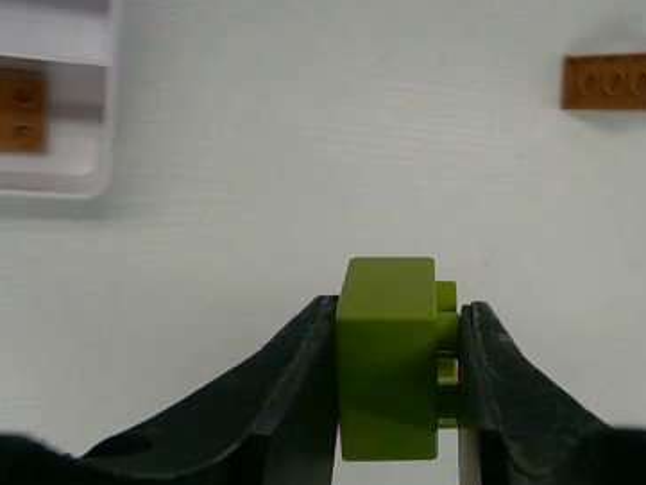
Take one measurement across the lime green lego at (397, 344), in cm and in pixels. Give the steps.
Physical size ≈ 4.2 cm
Edges: (397, 258), (397, 459)
Size in the image = 459 - 258 = 201 px
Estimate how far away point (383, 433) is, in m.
0.134
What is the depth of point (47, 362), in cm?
32.0
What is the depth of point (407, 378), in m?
0.131
